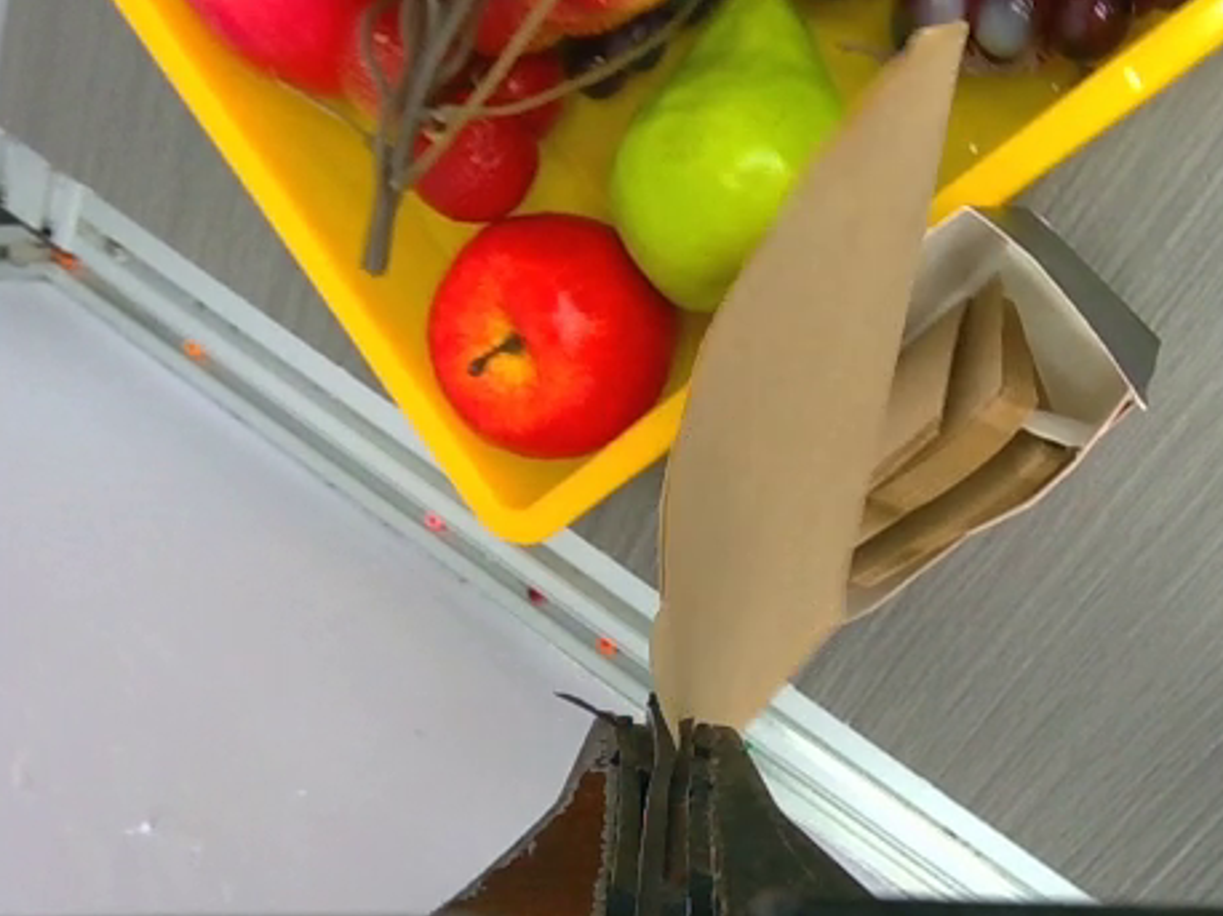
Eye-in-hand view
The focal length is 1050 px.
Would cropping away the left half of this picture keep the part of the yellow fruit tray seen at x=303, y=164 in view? No
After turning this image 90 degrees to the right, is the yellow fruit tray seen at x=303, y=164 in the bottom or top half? Top
